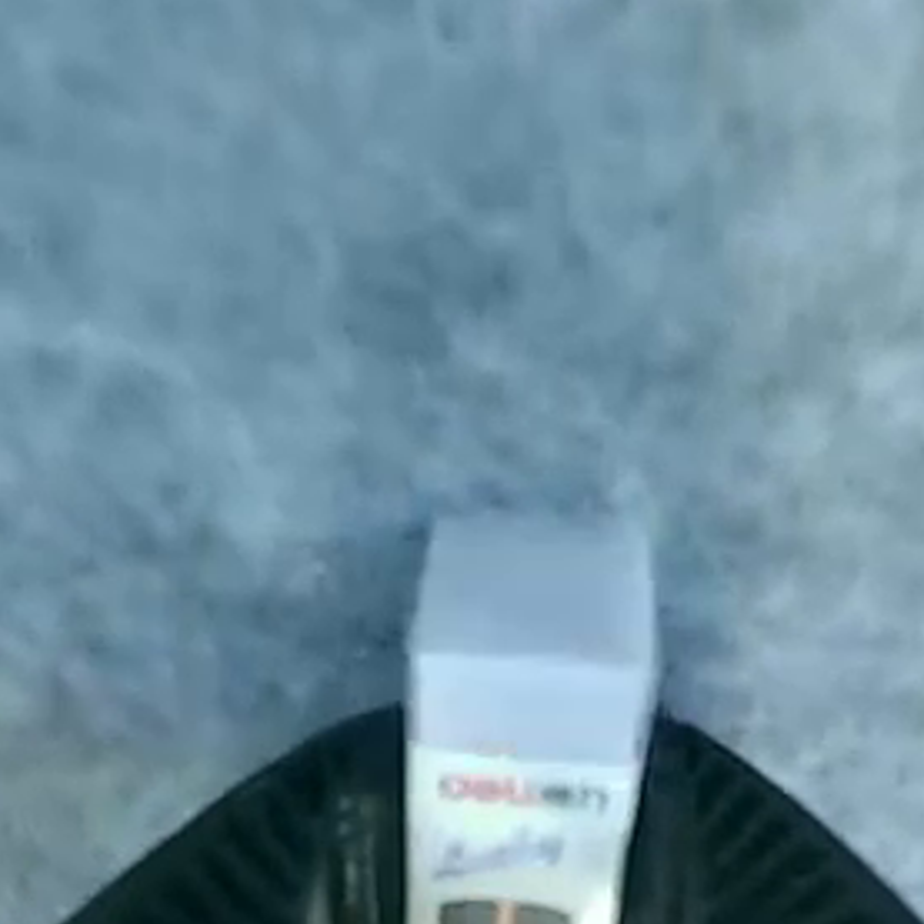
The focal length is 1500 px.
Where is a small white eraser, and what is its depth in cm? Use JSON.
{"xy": [525, 842], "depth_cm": 10.8}
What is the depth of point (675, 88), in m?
0.087
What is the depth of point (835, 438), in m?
0.102
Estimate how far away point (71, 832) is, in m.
0.133
